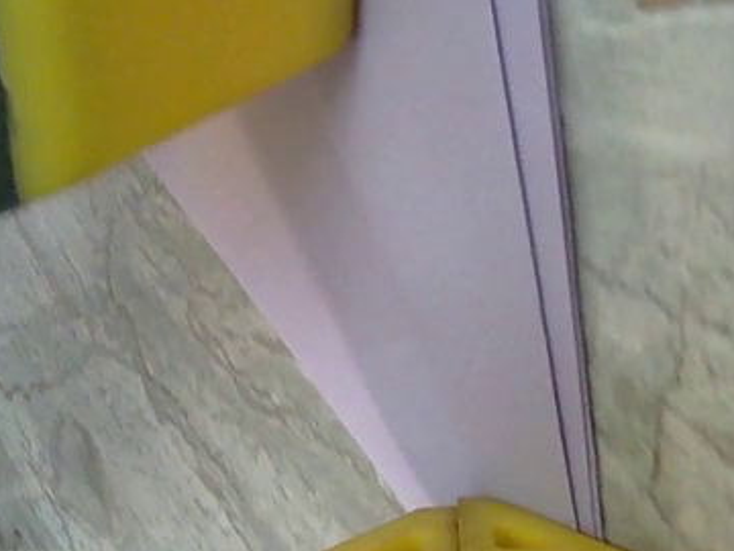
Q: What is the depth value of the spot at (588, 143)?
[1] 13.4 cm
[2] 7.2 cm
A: [2]
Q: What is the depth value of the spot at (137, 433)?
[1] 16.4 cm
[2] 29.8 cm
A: [1]
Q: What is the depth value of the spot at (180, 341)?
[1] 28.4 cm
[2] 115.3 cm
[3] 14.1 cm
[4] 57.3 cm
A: [3]
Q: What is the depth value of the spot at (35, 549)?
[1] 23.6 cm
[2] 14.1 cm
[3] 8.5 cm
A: [1]
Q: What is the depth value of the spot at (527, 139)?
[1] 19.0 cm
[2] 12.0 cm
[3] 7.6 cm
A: [3]
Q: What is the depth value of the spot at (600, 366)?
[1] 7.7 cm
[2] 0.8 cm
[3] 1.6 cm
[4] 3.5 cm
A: [1]
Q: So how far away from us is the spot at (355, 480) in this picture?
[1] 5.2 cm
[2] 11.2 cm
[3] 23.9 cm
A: [2]
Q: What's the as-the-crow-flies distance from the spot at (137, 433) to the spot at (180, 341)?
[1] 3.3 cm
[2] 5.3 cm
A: [1]
